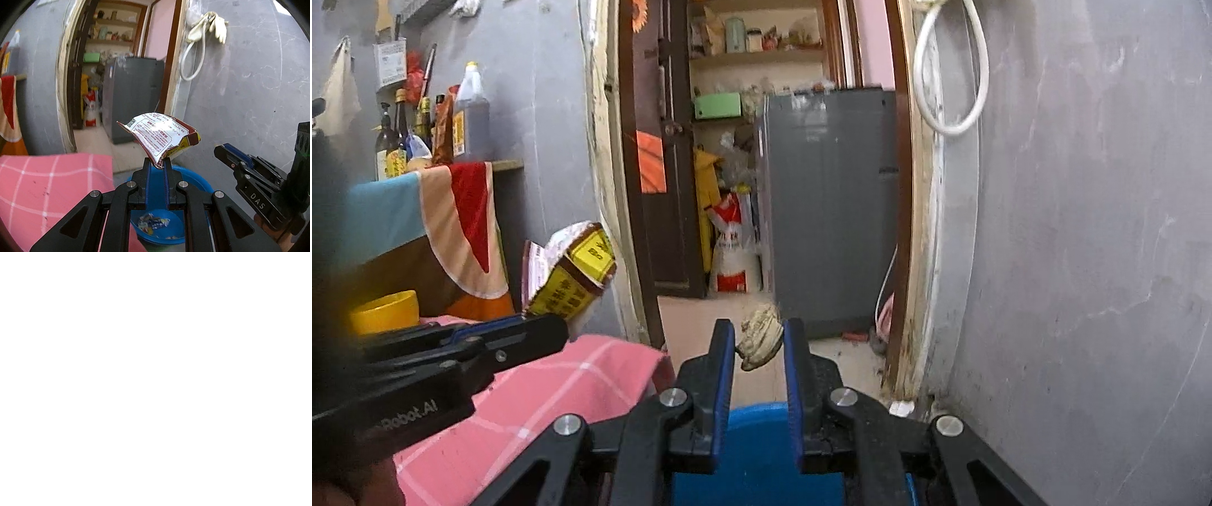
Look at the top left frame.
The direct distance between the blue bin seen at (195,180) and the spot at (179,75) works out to 65.7 centimetres.
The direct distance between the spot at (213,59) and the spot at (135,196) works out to 80.0 centimetres.
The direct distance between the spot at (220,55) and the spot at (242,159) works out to 69.6 centimetres.
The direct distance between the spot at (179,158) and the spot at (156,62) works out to 90.6 centimetres.
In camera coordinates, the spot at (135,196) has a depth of 7.1 centimetres.
